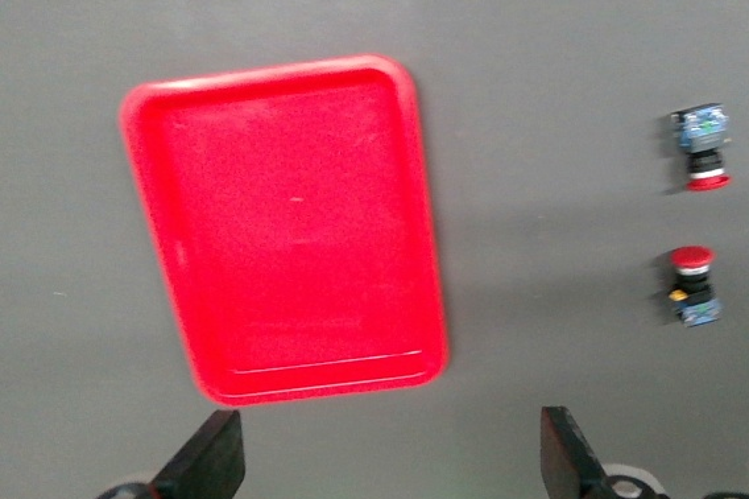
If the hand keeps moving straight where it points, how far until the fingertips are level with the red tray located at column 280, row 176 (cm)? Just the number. 34.6
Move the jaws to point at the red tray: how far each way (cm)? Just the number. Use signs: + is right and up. -13.3, +10.3
